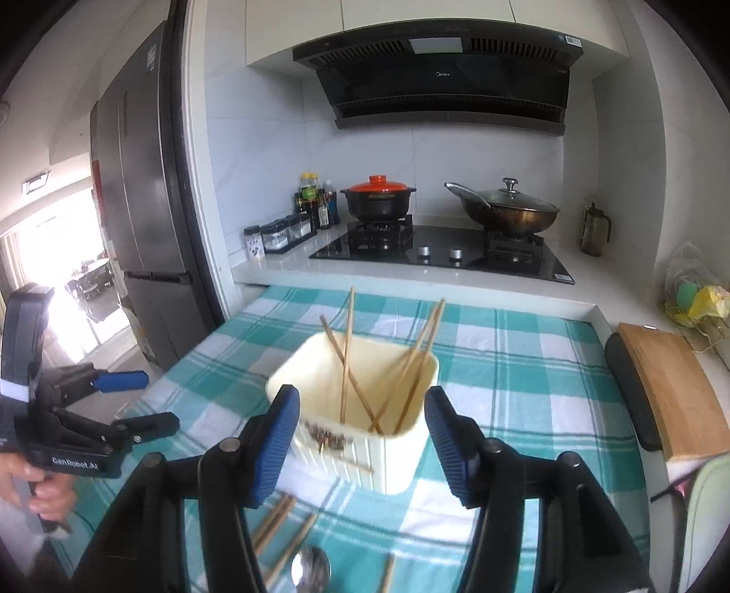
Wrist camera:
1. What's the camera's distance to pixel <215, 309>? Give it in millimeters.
868
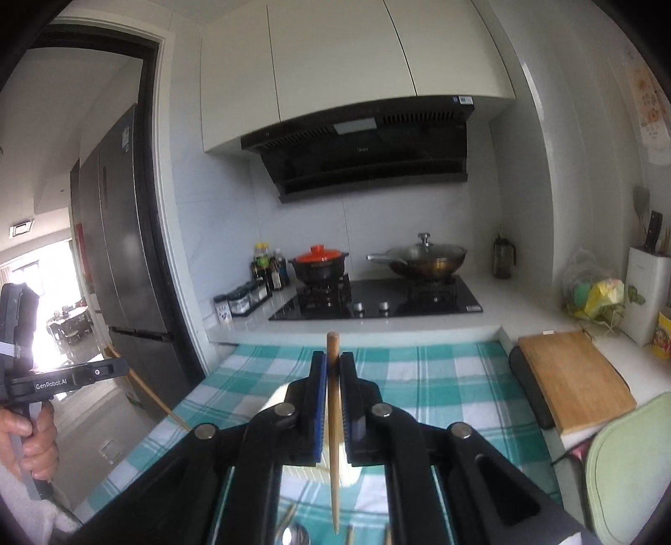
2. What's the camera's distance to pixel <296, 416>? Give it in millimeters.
74
